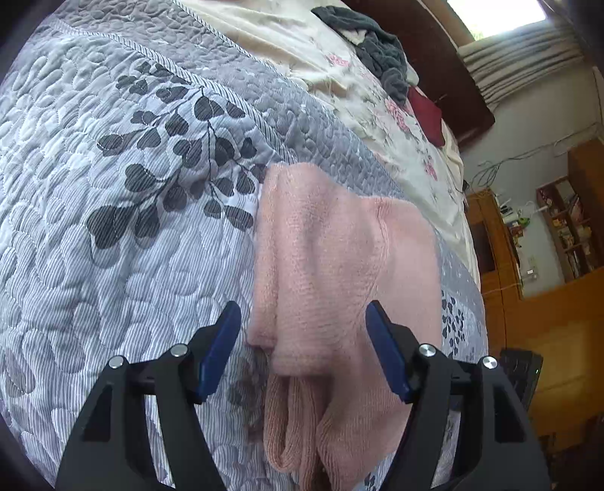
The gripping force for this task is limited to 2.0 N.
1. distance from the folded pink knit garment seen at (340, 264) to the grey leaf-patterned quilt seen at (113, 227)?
They're about 6.1 inches apart.
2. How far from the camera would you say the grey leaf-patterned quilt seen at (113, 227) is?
Estimated at 3.9 inches.
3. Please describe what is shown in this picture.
A gripper with two black, blue-tipped jaws is positioned over a pink piece of fabric on a bed, with wooden furniture in the background.
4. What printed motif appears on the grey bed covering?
It bears a print of dark leaves on branching stems.
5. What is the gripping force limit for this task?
2.0 N
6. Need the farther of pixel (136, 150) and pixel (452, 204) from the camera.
Pixel (452, 204) sits farther back.
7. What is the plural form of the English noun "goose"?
Geese
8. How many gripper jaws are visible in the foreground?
Two gripper jaws are visible.
